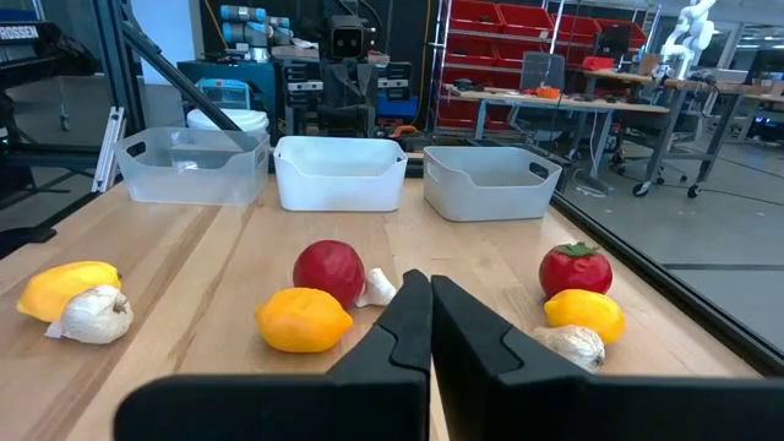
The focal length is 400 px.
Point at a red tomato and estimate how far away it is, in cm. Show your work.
Pixel: (576, 268)
Edge pixels: (540, 272), (609, 266)
Apparent size = √((609 − 540)² + (272 − 266)²) = 69 px
Real size ≈ 6.8 cm
Depth = focal length × real size ÷ apparent size = 400 × 6.8 ÷ 69 = 39.4 cm
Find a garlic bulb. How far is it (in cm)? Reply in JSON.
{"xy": [380, 293], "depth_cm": 38.2}
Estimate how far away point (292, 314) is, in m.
0.31
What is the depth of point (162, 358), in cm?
30.9
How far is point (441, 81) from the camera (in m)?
3.95
